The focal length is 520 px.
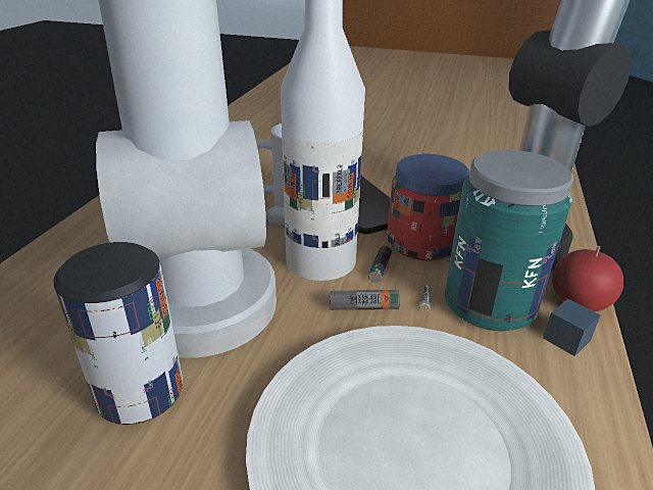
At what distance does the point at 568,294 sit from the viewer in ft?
1.57

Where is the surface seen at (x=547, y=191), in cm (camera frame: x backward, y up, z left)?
(-39.4, 4.1, -16.8)

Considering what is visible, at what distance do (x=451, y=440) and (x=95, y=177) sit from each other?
7.641 ft

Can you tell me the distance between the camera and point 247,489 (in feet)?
1.12

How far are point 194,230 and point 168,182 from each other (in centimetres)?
4.0

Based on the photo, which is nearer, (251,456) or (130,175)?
(251,456)

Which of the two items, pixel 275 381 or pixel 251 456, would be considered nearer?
pixel 251 456

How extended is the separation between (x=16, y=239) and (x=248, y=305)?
1813 mm

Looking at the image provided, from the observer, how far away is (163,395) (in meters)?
0.38

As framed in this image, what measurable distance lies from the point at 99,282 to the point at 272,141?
32.5 cm

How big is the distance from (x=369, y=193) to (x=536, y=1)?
923 mm

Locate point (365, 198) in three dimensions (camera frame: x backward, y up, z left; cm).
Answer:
(-66.9, 6.0, -5.1)

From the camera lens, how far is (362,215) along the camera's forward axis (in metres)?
0.63

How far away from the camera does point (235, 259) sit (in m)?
0.45

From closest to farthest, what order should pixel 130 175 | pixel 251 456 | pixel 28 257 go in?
pixel 251 456, pixel 130 175, pixel 28 257

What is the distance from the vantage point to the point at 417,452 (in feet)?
1.18

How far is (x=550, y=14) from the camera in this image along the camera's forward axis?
4.215 ft

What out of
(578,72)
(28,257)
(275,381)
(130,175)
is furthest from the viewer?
(28,257)

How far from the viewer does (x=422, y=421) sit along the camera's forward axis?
1.257 ft

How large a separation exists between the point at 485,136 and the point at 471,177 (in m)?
0.50

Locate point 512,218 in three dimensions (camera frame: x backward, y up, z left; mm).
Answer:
(-405, 20, -145)

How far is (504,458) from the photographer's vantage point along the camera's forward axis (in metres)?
0.36
